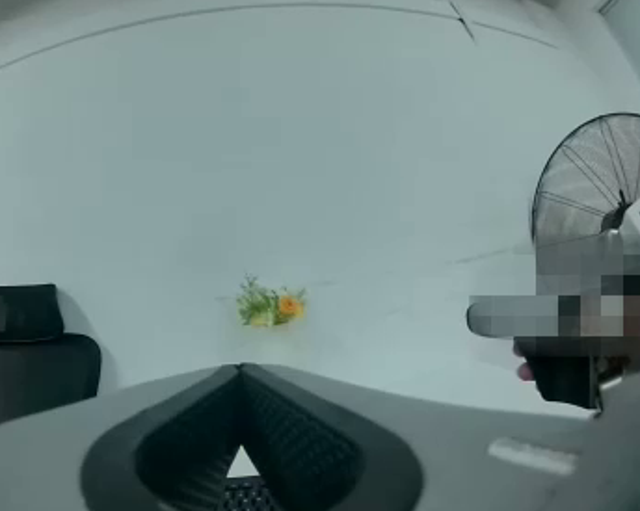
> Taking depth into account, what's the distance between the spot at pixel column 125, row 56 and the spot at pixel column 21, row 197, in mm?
636mm
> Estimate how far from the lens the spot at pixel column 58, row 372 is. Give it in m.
0.479m
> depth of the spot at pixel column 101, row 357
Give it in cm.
56.6cm
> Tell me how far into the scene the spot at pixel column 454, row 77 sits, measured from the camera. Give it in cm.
103.2cm
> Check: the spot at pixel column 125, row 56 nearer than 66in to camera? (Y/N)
Y
